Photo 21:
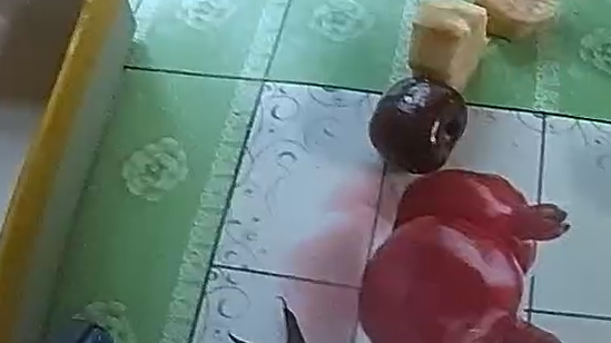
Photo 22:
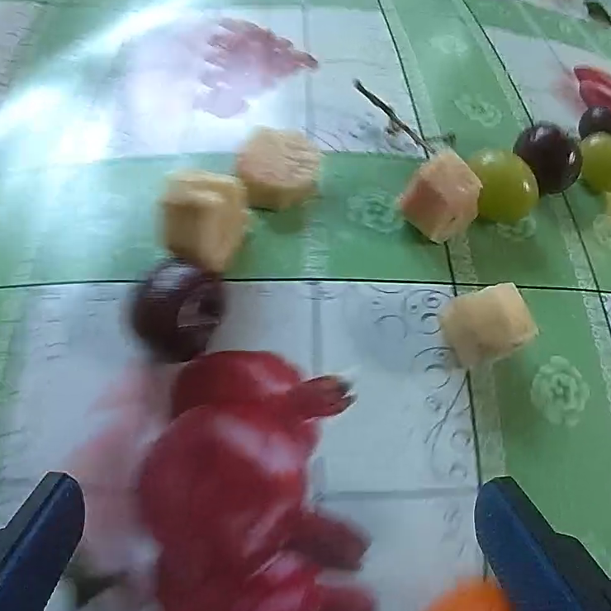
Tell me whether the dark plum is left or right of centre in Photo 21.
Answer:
right
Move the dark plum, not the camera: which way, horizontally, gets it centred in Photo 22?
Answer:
right
